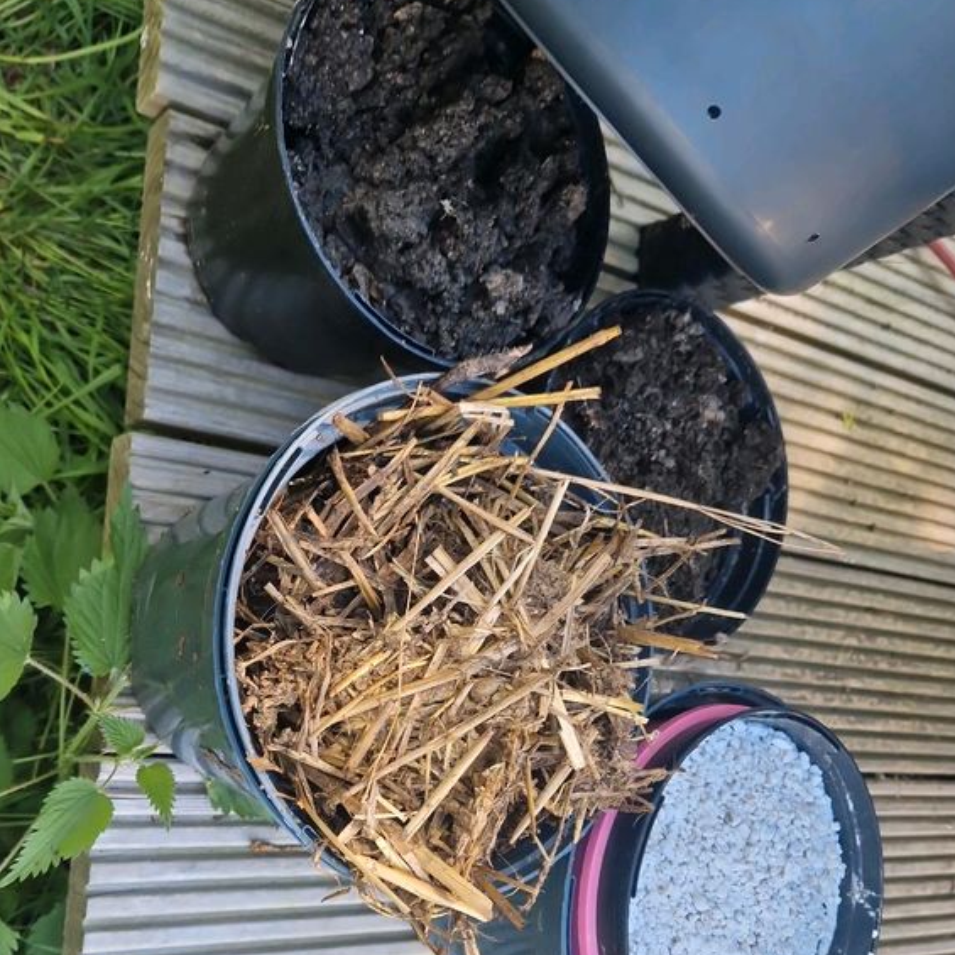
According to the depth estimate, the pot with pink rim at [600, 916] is 33.3 in from the camera.
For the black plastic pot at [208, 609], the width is 9.8 in.
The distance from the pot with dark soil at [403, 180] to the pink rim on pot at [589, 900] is 16.0 in.
